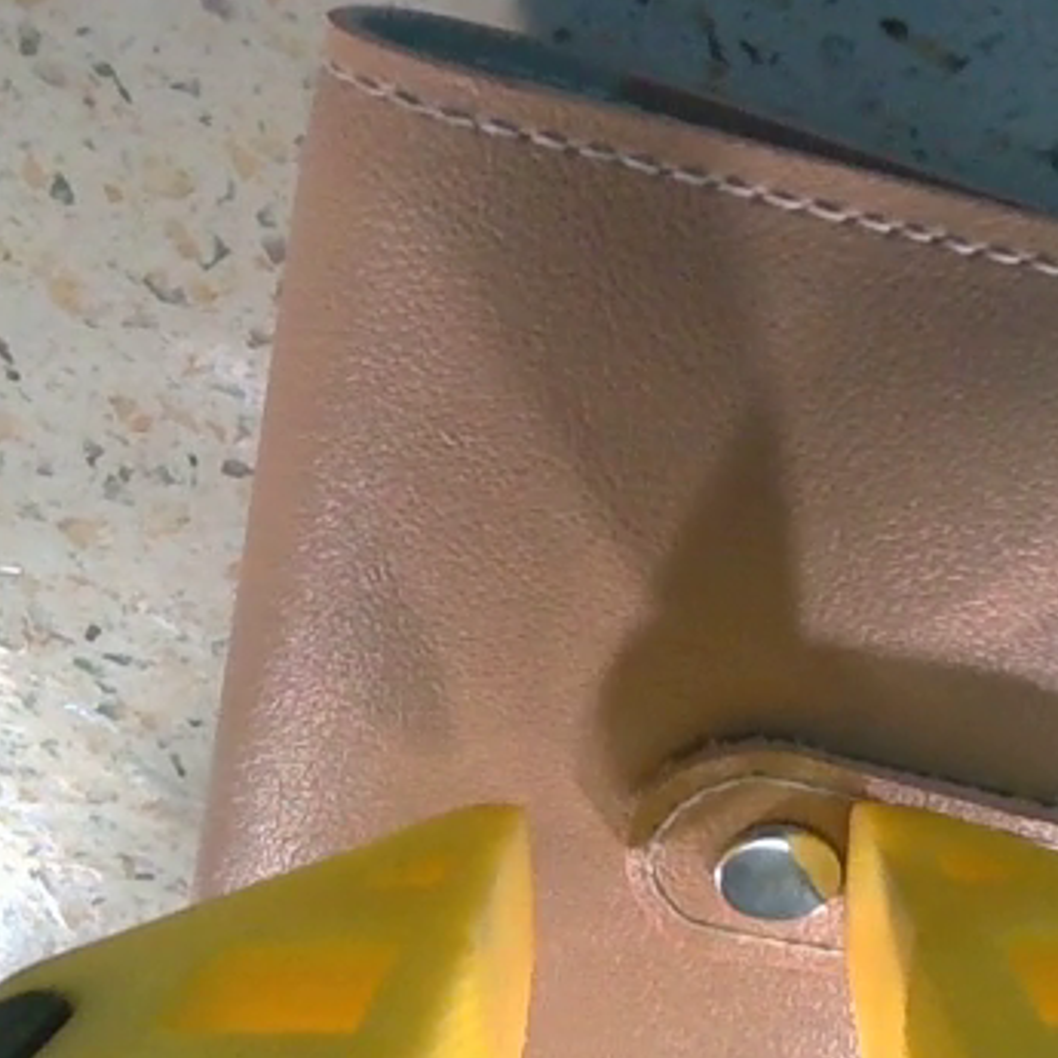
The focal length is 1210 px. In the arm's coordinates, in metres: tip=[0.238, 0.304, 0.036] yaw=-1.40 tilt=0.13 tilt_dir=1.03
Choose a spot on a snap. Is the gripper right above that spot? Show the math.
Snap: pixel (780, 872)
Going straight down, the gripper lands at: (687, 866)
Offset right in the picture ≈ 0.007 m
Offset up in the picture ≈ 0.001 m
Picture right, in the arm's axes = (cos(yaw), sin(yaw)) = (cos(-1.40), sin(-1.40)) = (0.170, -0.985)
Picture up, in the arm's axes = (-sin(yaw), cos(yaw)) = (0.985, 0.170)
Move = offset right · picture right + offset up · picture up = 0.007 · (0.170, -0.985) + 0.001 · (0.985, 0.170) = (0.002, -0.007) m
Target = tip + move = (0.238, 0.304) + (0.002, -0.007) = (0.240, 0.297) m
Length of the move = √(0.002² + (-0.007)²) = 0.007 m
Lined up (within 0.02 m)? 0.007 < 0.02, so yes
